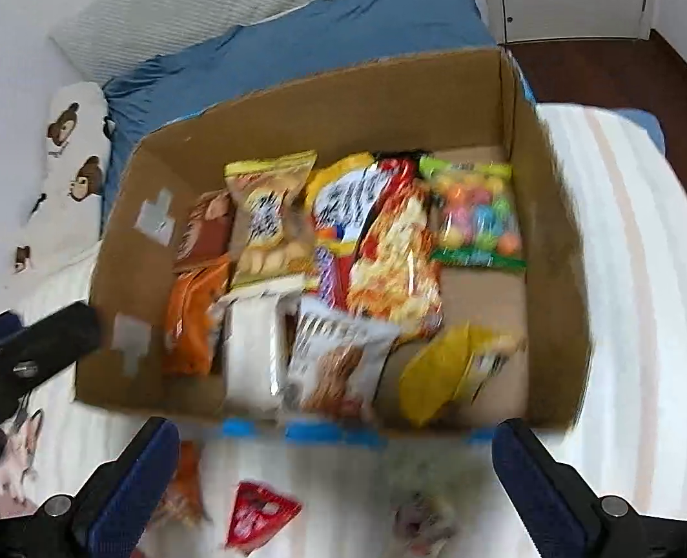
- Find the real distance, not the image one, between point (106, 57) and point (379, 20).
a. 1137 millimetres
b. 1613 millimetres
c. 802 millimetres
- a
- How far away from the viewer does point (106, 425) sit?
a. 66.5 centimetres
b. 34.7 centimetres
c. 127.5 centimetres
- b
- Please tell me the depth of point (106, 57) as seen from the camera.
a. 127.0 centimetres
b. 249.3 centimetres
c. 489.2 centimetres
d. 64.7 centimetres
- a
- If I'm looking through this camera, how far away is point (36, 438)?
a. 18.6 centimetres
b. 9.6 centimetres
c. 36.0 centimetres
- c
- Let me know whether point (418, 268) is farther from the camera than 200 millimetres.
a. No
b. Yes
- b
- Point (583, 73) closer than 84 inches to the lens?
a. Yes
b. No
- a
